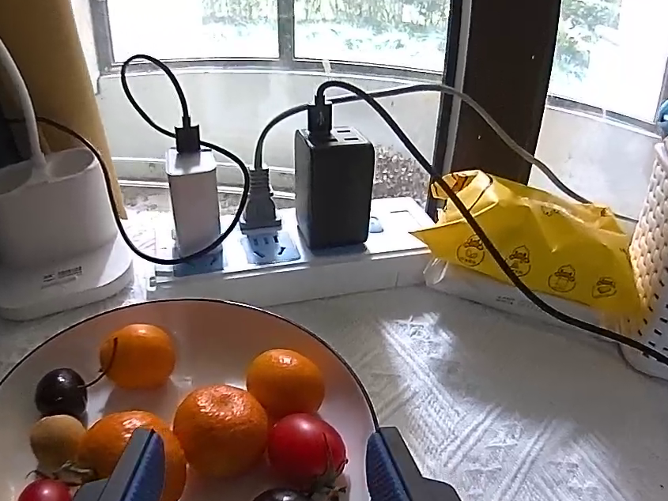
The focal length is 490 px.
### Is there more horizontal room between the white plate at column 221, row 337 and the left edge of the photo than between it and the right edge?
no

### The white plate at column 221, row 337 would end up on which side, right or left, if the picture were turned through 180°?
right

